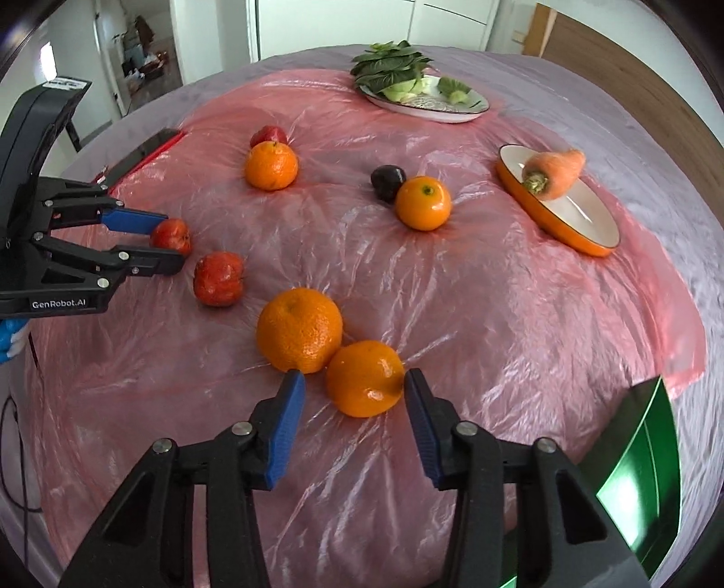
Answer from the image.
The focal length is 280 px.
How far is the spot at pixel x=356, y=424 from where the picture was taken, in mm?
123 millimetres

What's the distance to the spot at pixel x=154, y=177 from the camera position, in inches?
8.2 inches

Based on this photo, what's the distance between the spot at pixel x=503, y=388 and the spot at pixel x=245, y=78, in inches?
21.6 inches

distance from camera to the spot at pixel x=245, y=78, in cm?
33.6 centimetres

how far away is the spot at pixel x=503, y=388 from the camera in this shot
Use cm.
12.2 centimetres

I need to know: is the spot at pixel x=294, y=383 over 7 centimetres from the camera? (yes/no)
yes

